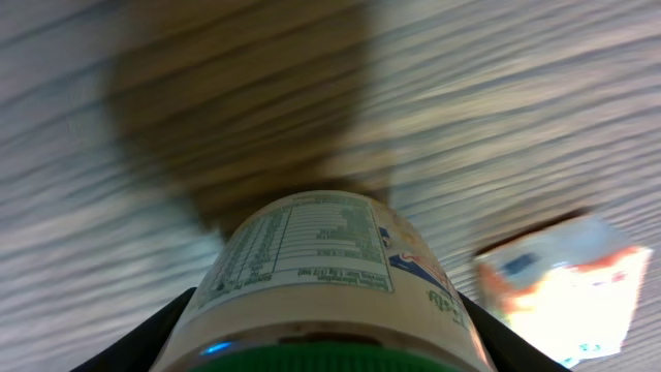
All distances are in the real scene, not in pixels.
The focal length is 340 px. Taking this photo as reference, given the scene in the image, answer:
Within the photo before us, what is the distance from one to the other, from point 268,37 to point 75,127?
5.4 cm

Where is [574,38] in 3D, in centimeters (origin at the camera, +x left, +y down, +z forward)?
(-7.5, -4.4, 10.0)

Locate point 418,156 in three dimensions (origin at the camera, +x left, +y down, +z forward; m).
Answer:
(-0.030, -0.009, 0.110)

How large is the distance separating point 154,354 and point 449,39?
10.3 centimetres

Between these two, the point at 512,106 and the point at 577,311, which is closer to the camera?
the point at 512,106

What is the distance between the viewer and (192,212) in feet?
0.34

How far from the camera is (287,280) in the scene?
6.3cm

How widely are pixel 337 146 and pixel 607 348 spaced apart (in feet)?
0.52

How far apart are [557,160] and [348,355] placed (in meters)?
0.12

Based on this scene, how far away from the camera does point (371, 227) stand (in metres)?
0.08

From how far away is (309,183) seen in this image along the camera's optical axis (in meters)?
0.11

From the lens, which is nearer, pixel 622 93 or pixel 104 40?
pixel 104 40

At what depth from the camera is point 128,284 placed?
4.42 inches

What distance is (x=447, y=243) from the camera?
0.439 ft

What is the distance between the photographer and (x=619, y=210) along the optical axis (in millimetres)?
146

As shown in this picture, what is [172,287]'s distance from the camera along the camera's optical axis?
0.12m

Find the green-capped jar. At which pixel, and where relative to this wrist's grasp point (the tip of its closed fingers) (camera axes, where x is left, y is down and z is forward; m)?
(314, 257), offset (0.002, -0.020, -0.026)
